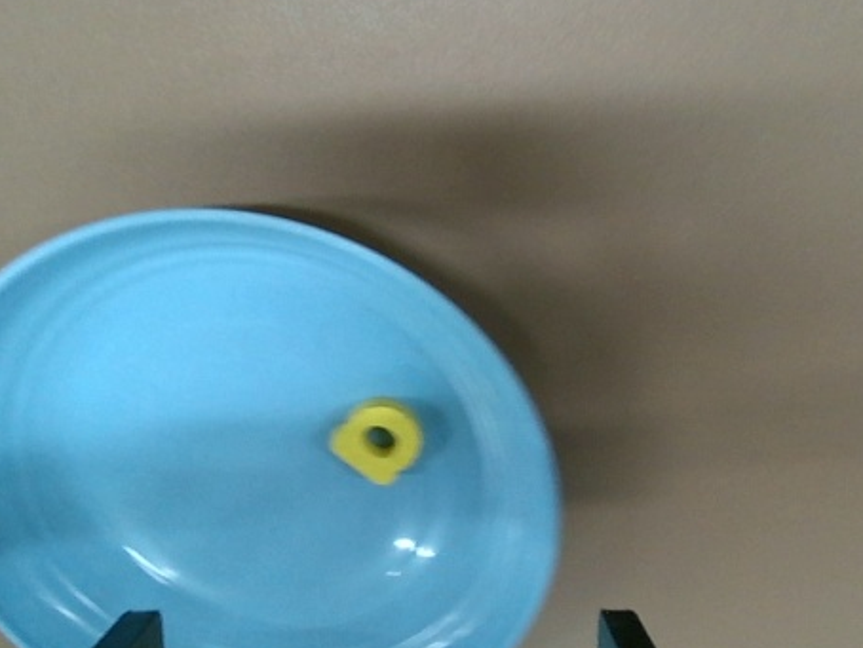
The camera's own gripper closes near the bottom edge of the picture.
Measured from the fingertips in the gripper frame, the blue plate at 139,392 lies 0.081 meters left, 0.042 meters up and 0.071 meters forward.
